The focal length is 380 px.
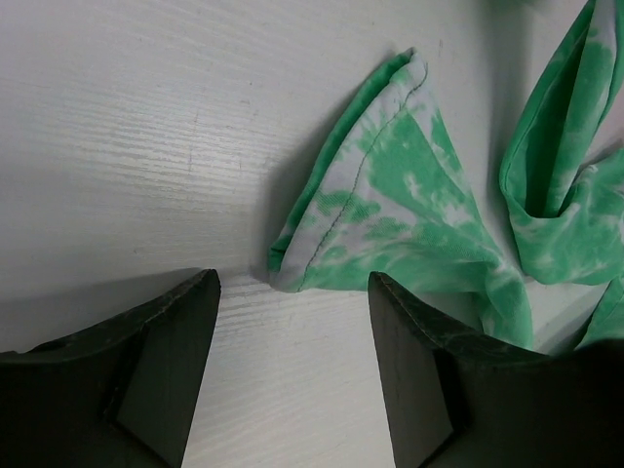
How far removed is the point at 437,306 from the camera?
0.26 metres

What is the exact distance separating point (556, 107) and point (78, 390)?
1.023 feet

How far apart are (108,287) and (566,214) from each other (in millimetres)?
324

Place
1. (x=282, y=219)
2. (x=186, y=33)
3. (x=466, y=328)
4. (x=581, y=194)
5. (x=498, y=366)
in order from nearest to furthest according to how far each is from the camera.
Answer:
(x=498, y=366), (x=466, y=328), (x=186, y=33), (x=282, y=219), (x=581, y=194)

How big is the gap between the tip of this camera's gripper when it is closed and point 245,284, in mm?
23

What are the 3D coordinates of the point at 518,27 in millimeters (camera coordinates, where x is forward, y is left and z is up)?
(269, -152, 150)

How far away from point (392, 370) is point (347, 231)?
7.7 cm

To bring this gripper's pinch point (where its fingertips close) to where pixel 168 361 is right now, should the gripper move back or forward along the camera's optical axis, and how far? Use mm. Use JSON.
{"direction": "back", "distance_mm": 48}

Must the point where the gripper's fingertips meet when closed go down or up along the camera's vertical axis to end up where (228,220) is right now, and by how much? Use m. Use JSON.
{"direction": "up", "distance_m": 0.023}

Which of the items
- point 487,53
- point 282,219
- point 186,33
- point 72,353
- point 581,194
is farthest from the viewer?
point 581,194

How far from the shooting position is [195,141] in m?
0.14

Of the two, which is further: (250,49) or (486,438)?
(250,49)

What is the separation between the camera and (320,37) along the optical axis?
0.17 meters

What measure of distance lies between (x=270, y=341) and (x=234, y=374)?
0.069 ft

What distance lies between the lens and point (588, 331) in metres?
0.47

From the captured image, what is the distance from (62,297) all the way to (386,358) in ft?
0.34

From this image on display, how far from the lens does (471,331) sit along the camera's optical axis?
0.09m

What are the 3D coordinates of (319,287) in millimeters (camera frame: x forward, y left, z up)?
(183, -7, -24)

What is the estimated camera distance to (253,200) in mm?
159

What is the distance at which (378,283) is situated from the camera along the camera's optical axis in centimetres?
12.9

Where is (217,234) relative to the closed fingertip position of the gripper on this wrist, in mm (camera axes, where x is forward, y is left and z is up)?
(1, 29, 18)

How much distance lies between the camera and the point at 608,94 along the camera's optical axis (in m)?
0.24

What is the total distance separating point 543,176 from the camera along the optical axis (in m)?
0.29

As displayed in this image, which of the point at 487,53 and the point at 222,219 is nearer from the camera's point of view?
the point at 222,219

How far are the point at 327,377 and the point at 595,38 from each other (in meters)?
0.25

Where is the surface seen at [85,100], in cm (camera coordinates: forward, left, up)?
(11.7, 6.8, 4.2)

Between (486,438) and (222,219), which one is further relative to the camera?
(222,219)
